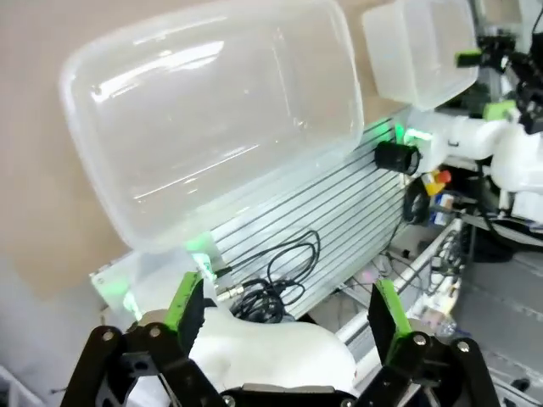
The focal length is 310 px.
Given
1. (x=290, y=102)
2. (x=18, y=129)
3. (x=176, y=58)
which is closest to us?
(x=18, y=129)

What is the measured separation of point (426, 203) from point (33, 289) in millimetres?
920

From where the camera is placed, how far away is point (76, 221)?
13.03 inches

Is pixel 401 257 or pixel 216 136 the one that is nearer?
pixel 216 136

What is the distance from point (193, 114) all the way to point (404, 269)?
75.1 cm

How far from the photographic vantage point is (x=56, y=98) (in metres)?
0.282

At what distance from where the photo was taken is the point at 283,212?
56.8cm

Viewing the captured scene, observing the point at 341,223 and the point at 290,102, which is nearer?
the point at 290,102

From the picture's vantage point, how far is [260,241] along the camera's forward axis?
0.549m

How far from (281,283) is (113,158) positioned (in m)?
0.397

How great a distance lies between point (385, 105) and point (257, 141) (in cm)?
33.2

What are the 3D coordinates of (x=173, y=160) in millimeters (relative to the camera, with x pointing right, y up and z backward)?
(-123, 67, -400)

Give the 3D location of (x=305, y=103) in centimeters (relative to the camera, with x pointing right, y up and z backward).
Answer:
(7.2, 18.6, -51.0)

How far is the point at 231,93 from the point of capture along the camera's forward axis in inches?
16.94

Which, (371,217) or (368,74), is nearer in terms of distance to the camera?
(368,74)

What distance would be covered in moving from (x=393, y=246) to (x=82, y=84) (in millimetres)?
902

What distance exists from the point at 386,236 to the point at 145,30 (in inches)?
31.78

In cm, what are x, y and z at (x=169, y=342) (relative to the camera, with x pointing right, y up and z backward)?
(-3.1, -4.3, -9.1)

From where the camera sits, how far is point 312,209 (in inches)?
24.30

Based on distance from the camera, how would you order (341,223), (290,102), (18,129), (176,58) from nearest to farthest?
(18,129), (176,58), (290,102), (341,223)

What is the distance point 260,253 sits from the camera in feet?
1.817

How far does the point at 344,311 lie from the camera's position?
754 mm

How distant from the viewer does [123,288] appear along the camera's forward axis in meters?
0.399
